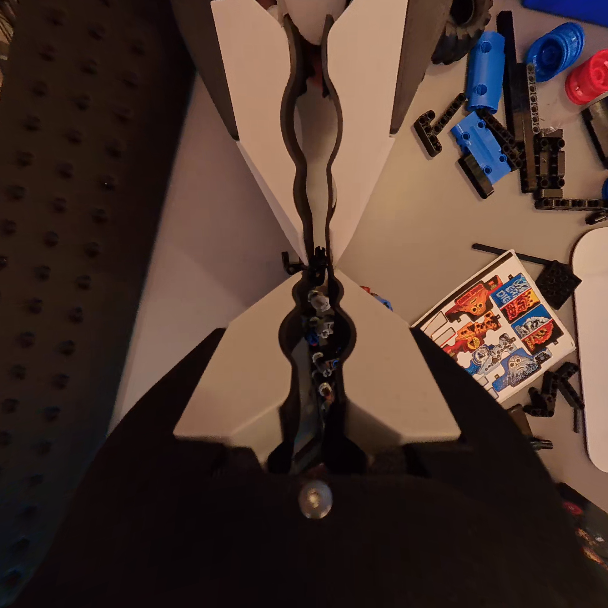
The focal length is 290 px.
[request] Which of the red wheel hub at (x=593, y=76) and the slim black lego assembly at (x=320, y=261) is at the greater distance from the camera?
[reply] red wheel hub
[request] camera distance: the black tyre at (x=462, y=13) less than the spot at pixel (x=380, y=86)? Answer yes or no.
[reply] No
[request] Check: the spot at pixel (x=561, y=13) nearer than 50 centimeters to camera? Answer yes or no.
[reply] Yes
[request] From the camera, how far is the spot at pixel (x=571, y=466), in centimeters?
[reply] 25.3
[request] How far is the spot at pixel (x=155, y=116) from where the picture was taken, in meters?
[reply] 0.191
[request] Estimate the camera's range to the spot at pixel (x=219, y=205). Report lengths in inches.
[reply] 8.4
